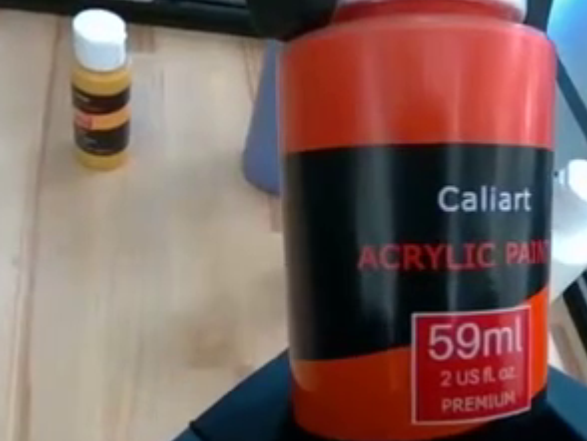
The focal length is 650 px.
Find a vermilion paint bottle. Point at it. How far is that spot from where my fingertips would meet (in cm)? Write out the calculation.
Where the fingertips would meet: at (415, 376), depth: about 10.9 cm
Vermilion paint bottle: at (420, 80), depth: about 6.6 cm
Ahead = object depth - fingertip depth = 6.6 - 10.9 = -4.3 cm
Right of the fingertips: about -0.4 cm
Down from the fingertips: about -3.7 cm
Straight-line distance = sqrt(ahead^2 + right^2 + down^2) = sqrt((-4.3)^2 + (-0.4)^2 + (-3.7)^2) = 5.7 cm
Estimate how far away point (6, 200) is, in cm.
38.7
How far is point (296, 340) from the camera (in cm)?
7.7
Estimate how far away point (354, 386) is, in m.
0.071
